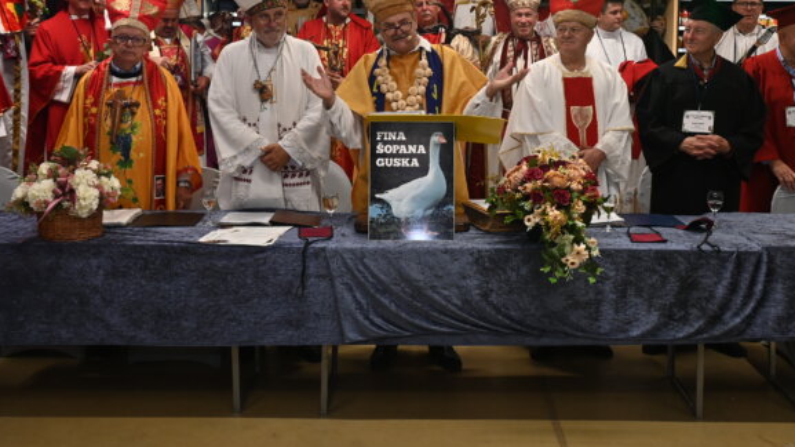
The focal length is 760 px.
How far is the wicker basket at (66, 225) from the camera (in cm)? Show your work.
Endpoints: (37, 226), (102, 225)
Physical size ≈ 26.7 cm
Size in pixels = √((102 - 37)² + (226 - 225)²) = 65 px
Distance from the camera = focal length × physical size / size in pixels = 760 × 26.7 / 65 = 312.2 cm
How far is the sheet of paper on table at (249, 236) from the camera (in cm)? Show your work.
Endpoints: (201, 236), (281, 236)
Physical size ≈ 33.1 cm
Size in pixels = 281 - 201 = 80 px
Distance from the camera = focal length × physical size / size in pixels = 760 × 33.1 / 80 = 314.4 cm
